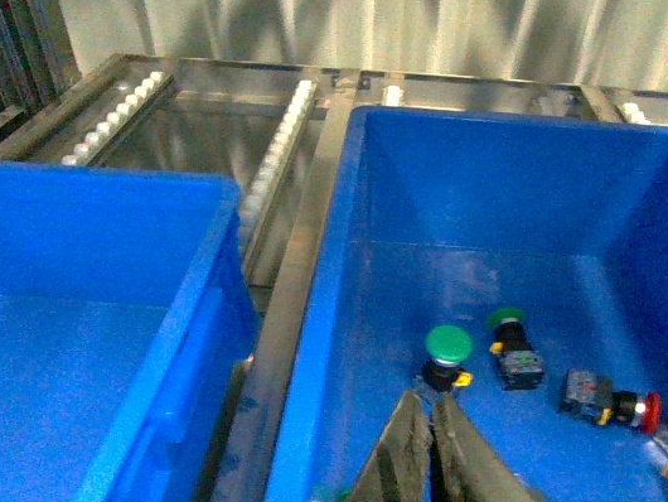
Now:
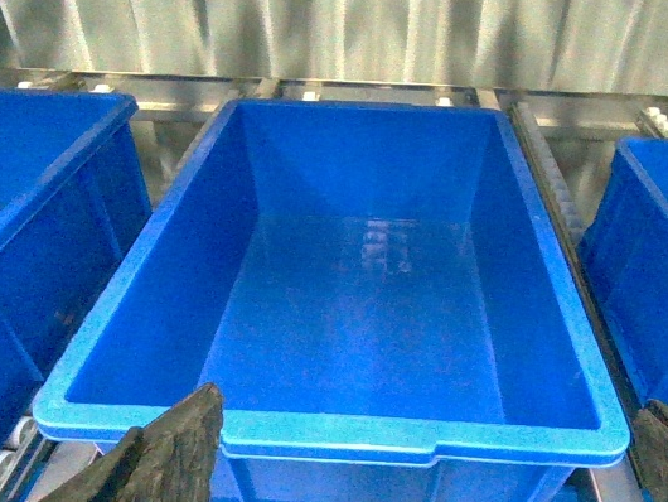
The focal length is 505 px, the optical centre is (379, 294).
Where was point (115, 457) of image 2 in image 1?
on the gripper
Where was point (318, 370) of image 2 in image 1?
hidden
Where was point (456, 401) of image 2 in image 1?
hidden
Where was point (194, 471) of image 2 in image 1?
on the gripper
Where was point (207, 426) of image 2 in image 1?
on the gripper
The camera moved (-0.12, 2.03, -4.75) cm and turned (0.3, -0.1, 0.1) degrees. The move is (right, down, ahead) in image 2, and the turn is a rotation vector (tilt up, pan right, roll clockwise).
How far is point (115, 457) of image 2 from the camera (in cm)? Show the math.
Same point in image 1: it moves with the camera, so can't triangulate
Depth ≈ 7.7 cm
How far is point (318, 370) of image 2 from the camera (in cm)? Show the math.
Same point in image 1: hidden, so can't triangulate
Depth ≈ 53.8 cm
